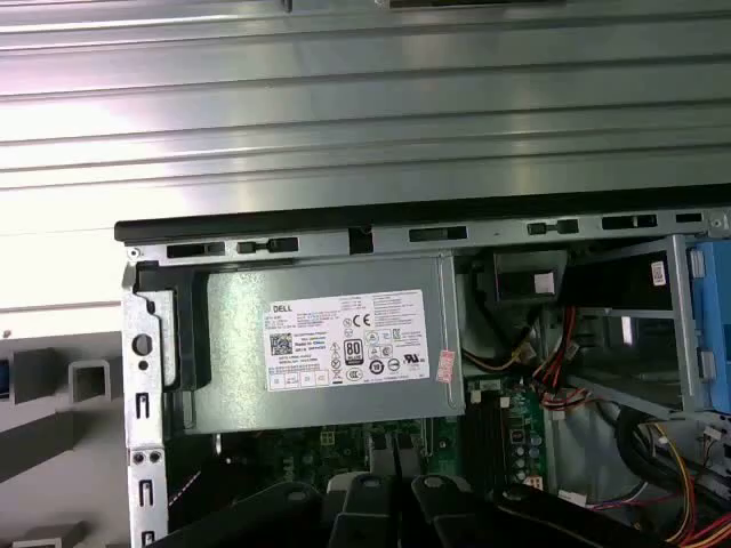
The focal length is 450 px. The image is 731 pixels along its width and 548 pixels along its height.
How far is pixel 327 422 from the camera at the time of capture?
0.214 metres

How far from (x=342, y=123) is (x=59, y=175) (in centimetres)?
24.2

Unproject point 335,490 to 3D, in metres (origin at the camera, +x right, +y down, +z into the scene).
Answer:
(-0.007, 0.050, 0.106)

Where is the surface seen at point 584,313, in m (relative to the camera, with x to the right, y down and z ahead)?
(0.153, 0.023, 0.315)

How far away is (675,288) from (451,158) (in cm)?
21.4

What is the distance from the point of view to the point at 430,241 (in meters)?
0.211

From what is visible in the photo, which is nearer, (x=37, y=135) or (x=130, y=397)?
(x=130, y=397)

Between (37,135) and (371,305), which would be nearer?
(371,305)

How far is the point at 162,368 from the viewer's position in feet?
0.660

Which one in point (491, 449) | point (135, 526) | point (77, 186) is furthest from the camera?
point (77, 186)

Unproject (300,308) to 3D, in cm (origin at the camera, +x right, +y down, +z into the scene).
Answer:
(-3.1, 1.4, 21.6)

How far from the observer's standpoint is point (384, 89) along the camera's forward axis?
0.385m

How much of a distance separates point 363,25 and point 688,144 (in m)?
0.301

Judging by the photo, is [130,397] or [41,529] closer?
[130,397]

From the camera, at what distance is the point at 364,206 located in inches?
8.21

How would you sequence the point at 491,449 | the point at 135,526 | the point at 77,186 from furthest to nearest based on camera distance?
the point at 77,186 → the point at 491,449 → the point at 135,526

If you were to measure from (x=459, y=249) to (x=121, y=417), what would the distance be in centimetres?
31.1

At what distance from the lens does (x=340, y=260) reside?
216 millimetres

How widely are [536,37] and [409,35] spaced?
0.365 feet

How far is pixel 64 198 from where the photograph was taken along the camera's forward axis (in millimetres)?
376

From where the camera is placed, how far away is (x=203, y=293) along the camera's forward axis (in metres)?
0.214

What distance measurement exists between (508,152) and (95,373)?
1.238 ft

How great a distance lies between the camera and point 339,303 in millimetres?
217
